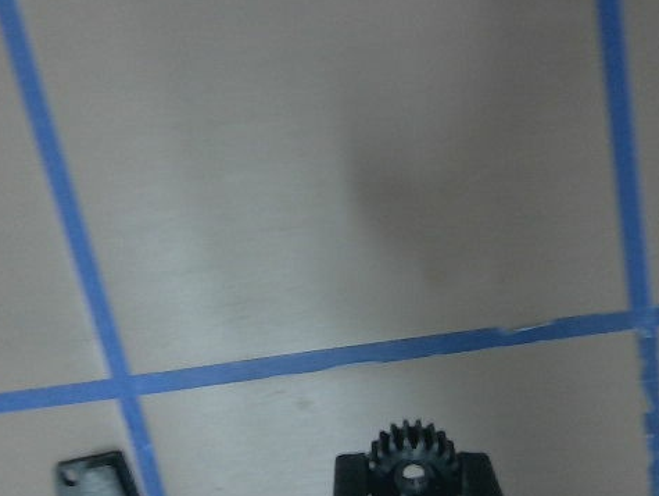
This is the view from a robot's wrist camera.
The point at (10, 307) is how far from the camera? Answer: Roughly 297 mm.
The point at (308, 196) is how far from the camera? Answer: Roughly 277 mm.
The point at (10, 6) is how far from the camera? Answer: Roughly 266 mm.
The point at (54, 132) is how far from the camera? Answer: Roughly 277 mm.
The point at (347, 161) is how far from the camera? Answer: Roughly 272 mm.
The point at (434, 239) is how far from the camera? Answer: Roughly 277 mm.
What is the distance between the camera and the point at (211, 217)? Answer: That's 281 mm.
For the log: distance between the point at (308, 196) and the point at (211, 217)? Answer: Close to 43 mm.
